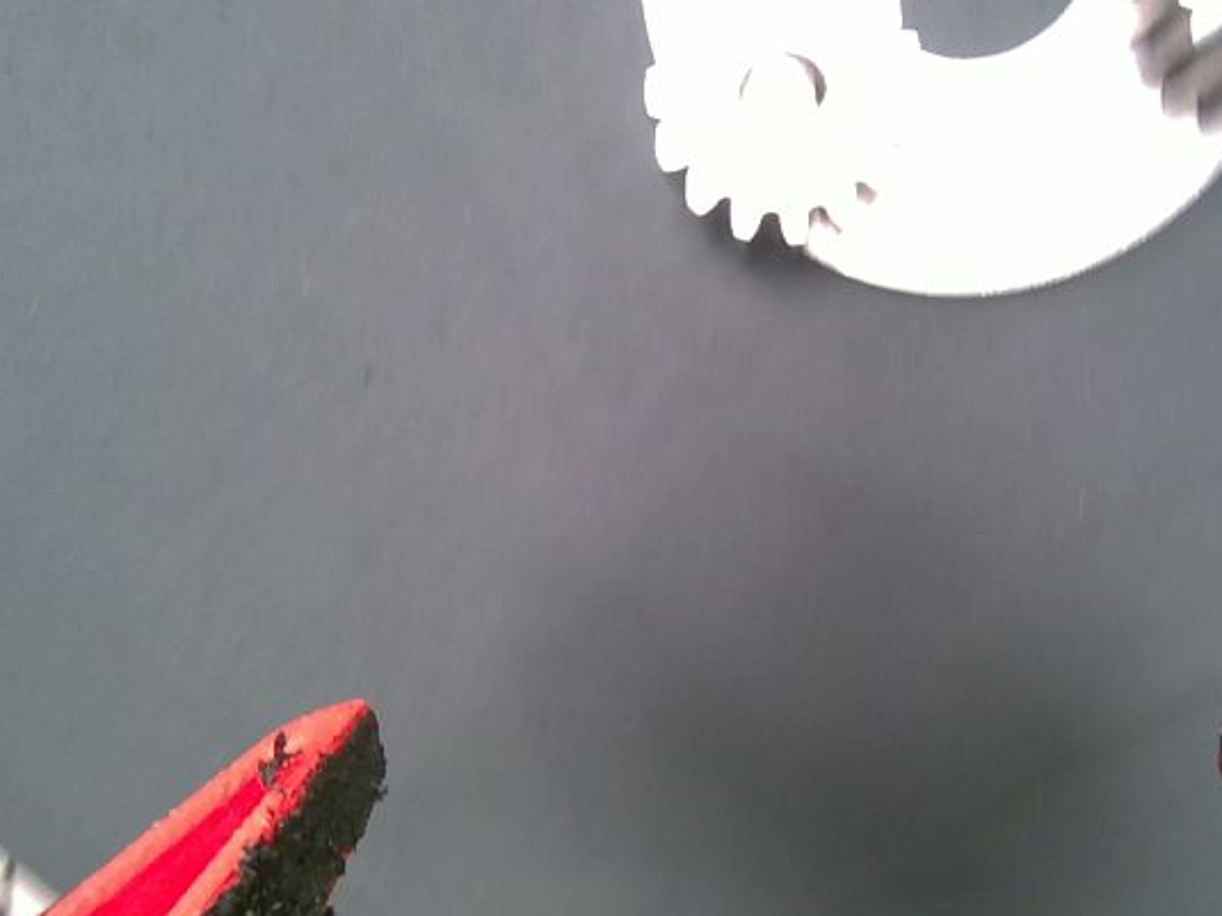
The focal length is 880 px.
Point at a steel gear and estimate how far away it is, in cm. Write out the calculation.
Position in the image: (766, 106)
Endpoints: (685, 191), (903, 28)
Size in the image = √((903 - 685)² + (191 - 28)²) = 272 px
Real size ≈ 5.5 cm
Distance = focal length · real size / size in the image = 880 · 5.5 / 272 = 17.8 cm
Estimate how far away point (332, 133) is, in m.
0.196
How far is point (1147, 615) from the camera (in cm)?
20.7
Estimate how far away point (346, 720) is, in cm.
9.0
